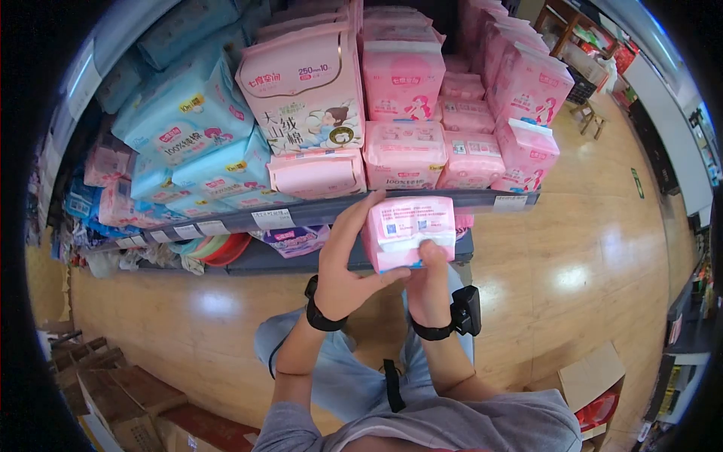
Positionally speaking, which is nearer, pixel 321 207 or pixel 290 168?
pixel 290 168

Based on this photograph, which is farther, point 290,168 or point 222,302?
point 222,302

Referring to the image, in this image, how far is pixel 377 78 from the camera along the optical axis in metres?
0.194

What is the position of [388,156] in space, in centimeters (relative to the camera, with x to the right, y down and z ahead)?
(1.4, -9.5, 25.9)

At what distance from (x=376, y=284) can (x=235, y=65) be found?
241 millimetres

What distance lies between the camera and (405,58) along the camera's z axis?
0.180m

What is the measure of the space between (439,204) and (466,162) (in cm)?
9.2

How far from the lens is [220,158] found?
0.178 metres

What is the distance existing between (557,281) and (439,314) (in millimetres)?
941

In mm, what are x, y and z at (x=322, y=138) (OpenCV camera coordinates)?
(-51, -94, 200)

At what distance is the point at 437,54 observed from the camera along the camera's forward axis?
0.586 ft

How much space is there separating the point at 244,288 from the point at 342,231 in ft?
2.859

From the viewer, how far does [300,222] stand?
1.180 feet

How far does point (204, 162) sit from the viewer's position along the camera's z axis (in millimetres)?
176

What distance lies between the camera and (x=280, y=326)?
0.417 m

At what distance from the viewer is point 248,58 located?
0.409 feet

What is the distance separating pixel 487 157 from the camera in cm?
26.4

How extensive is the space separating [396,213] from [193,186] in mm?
234

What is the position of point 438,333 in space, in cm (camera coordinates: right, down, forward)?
(7.7, 11.9, 26.4)

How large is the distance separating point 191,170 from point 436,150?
0.281m
